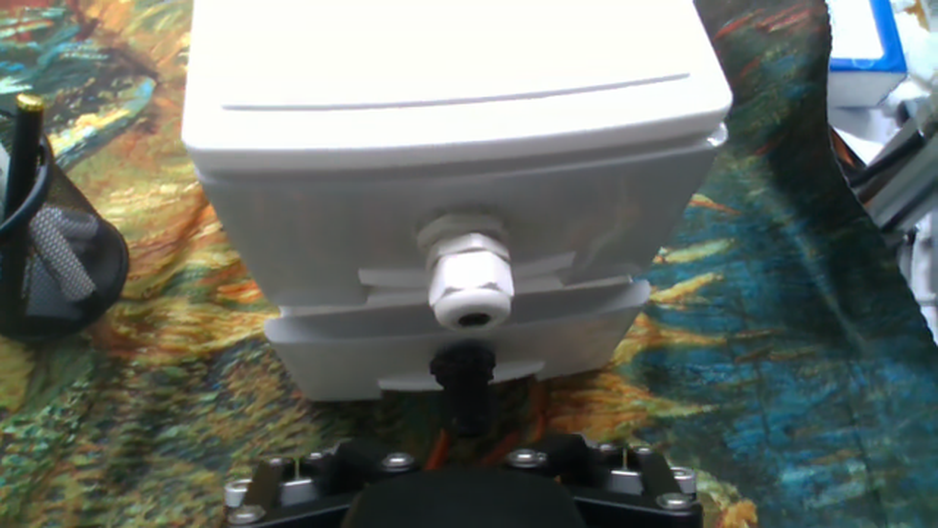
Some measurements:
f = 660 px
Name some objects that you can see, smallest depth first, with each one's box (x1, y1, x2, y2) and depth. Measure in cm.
- white plastic box: [183, 0, 731, 400]; 18.6 cm
- black mesh pen holder: [0, 113, 129, 342]; 34.9 cm
- blue and white box: [827, 0, 907, 107]; 40.7 cm

